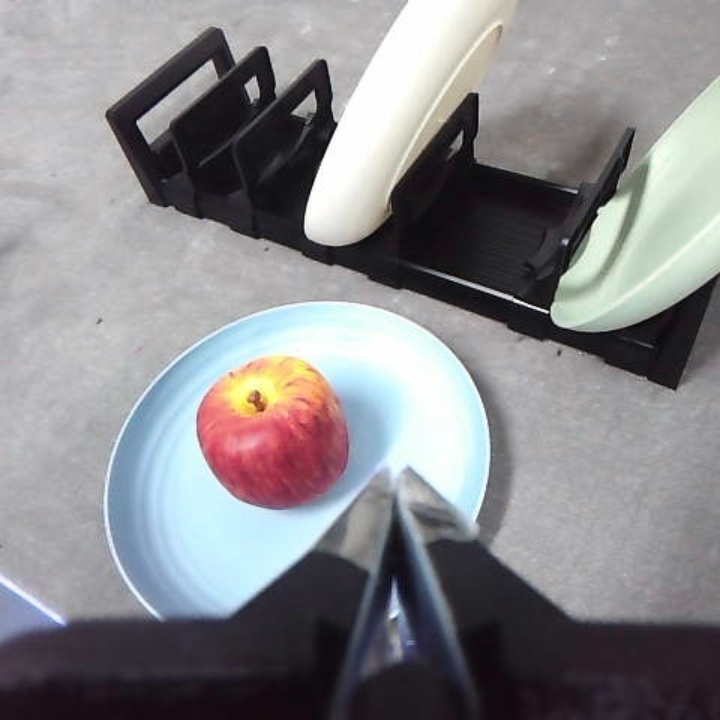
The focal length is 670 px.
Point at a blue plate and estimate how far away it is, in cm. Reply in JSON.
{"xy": [195, 551], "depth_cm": 34.3}
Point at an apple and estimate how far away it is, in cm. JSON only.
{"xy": [272, 426], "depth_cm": 30.2}
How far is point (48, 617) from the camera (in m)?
0.339
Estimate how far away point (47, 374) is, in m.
0.430
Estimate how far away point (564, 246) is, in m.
0.366
